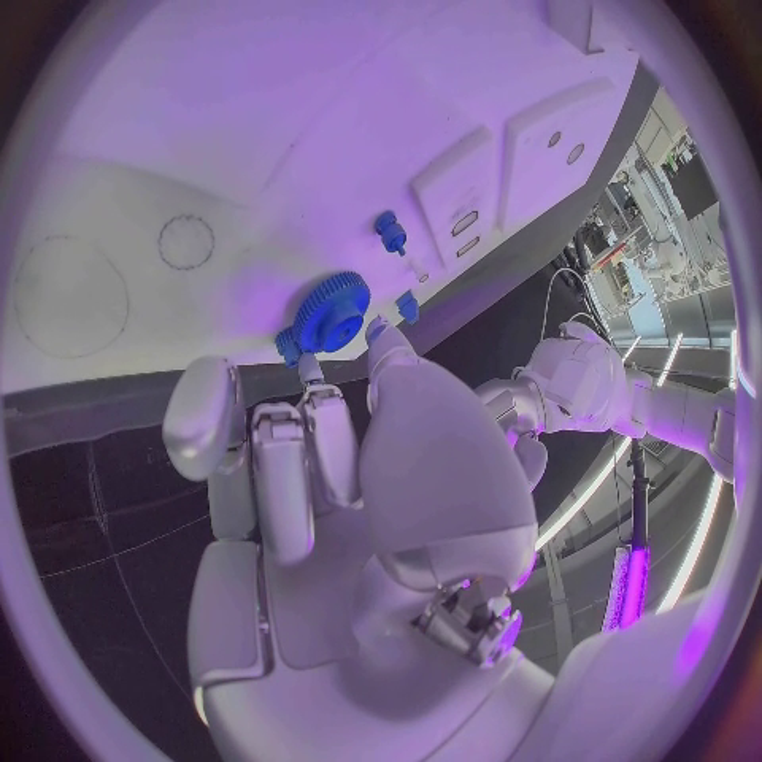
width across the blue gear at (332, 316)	40 millimeters
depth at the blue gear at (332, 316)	138 millimeters
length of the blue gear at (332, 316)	57 millimeters
